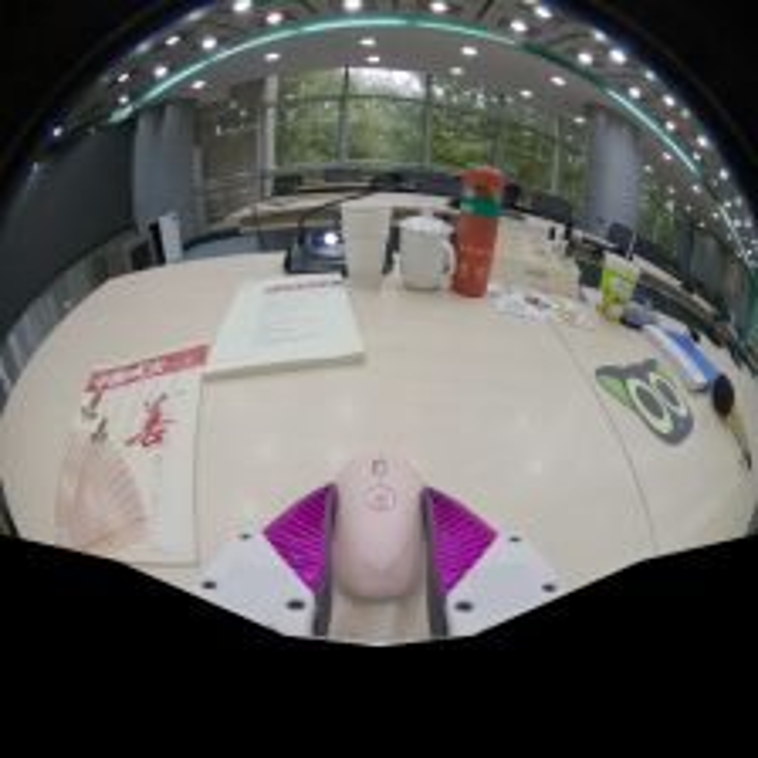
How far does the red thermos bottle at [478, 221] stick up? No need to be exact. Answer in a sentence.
It's 207 mm tall.
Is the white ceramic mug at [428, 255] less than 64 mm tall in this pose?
no
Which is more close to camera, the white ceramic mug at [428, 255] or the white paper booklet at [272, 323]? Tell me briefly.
The white paper booklet, by the look of it.
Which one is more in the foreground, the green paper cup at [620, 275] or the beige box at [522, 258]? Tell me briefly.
The green paper cup.
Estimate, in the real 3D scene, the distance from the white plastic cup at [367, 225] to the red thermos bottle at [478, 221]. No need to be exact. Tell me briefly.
Roughly 170 mm.
